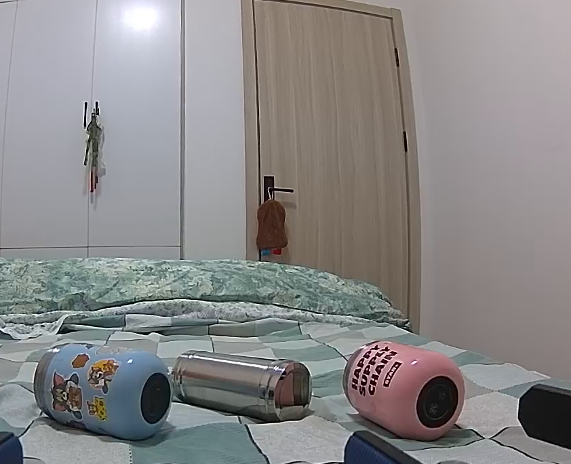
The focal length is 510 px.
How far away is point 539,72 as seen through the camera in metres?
1.768

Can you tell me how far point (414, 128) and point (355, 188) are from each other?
511mm

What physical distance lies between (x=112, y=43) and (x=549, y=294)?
7.332ft

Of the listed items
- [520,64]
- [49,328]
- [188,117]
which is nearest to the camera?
[49,328]

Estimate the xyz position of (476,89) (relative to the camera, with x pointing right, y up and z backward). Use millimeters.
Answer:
(901, 676, -2184)

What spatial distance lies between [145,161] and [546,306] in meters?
1.835

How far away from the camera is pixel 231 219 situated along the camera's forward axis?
2377mm

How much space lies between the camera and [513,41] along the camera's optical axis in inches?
74.65

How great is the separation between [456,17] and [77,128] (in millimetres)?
1925

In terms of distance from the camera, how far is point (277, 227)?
2391 mm

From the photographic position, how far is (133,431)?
0.385 meters

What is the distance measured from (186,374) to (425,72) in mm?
2475

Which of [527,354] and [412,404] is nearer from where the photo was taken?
[412,404]

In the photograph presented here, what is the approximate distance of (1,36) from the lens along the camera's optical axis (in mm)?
2162

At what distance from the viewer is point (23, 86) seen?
7.136 feet

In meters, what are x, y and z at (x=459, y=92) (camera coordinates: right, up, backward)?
(0.862, 0.690, -2.317)

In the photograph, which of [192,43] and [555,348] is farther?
[192,43]

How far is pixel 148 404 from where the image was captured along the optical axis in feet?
1.302

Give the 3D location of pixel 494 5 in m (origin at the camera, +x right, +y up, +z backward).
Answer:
(0.968, 1.024, -1.976)

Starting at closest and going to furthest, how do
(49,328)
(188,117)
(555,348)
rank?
(49,328) < (555,348) < (188,117)

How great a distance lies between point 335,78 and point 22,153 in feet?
5.263

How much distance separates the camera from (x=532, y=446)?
14.14 inches

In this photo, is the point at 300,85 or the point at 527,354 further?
the point at 300,85
